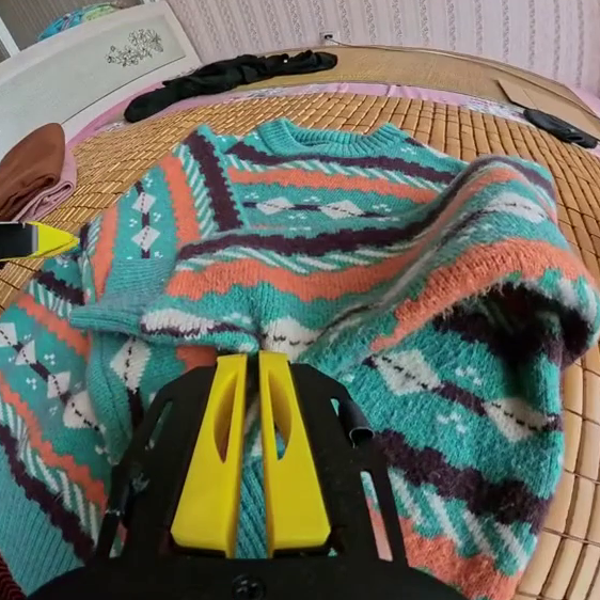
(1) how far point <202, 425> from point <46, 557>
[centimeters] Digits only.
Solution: 19.7
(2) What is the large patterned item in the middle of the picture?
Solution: It is a knitted sweater.
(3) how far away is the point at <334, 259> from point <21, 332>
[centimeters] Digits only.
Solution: 32.8
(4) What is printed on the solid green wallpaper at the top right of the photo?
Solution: The wallpaper isn't green; it's pale pinkish with vertical stripes.
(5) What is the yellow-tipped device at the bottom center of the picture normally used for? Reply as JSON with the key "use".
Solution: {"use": "gripping and picking up objects"}
